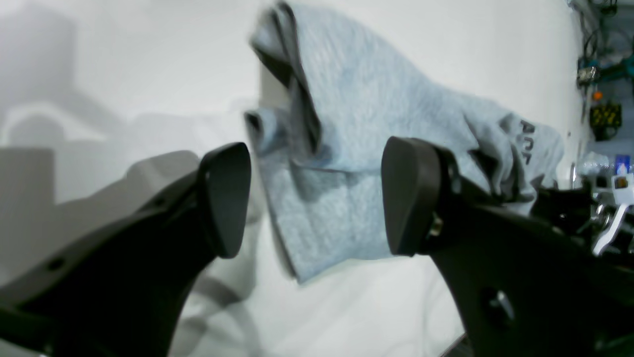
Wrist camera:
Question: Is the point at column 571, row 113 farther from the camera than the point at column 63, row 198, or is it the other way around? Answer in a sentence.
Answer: Of the two, the point at column 571, row 113 and the point at column 63, row 198, the farther is the point at column 571, row 113.

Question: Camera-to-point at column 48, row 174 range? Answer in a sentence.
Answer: The z-distance from the camera to the point at column 48, row 174 is 11.4 centimetres.

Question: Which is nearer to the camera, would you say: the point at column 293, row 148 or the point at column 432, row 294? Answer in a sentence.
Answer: From the camera's viewpoint, the closer of the point at column 293, row 148 and the point at column 432, row 294 is the point at column 293, row 148.

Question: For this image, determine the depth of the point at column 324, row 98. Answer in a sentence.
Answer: Along the camera's viewing axis, the point at column 324, row 98 is 14.0 centimetres out.

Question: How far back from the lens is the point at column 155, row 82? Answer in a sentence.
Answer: Relative to the camera, the point at column 155, row 82 sits at a depth of 13.5 centimetres.

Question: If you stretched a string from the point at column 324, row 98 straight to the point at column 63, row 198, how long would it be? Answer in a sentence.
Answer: The point at column 324, row 98 and the point at column 63, row 198 are 12.7 centimetres apart.

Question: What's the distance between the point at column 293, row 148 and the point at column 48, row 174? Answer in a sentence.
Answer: Between the point at column 293, row 148 and the point at column 48, row 174, the distance is 11.0 centimetres.

